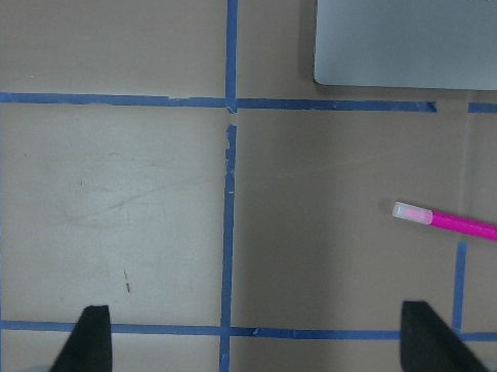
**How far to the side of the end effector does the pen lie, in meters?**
0.184 m to the right

